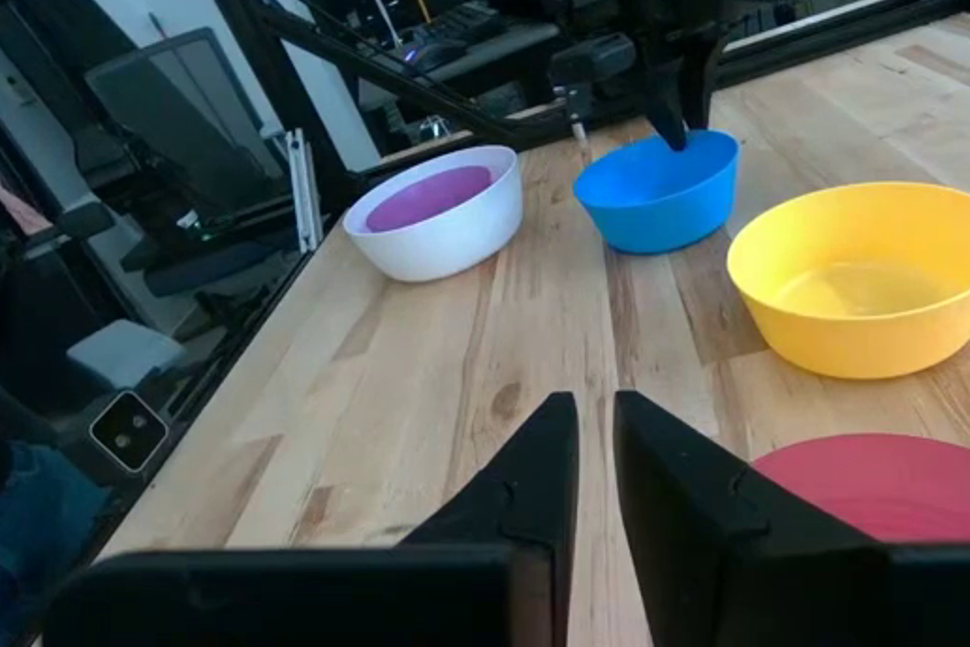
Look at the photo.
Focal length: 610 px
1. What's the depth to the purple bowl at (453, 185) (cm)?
61.0 cm
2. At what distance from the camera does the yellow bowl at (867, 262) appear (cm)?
34.0 cm
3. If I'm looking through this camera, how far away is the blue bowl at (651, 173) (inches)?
19.2 in
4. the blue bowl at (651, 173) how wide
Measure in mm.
101 mm
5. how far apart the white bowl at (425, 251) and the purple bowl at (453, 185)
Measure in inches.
5.7 in
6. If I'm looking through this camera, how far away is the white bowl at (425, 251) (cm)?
48.7 cm
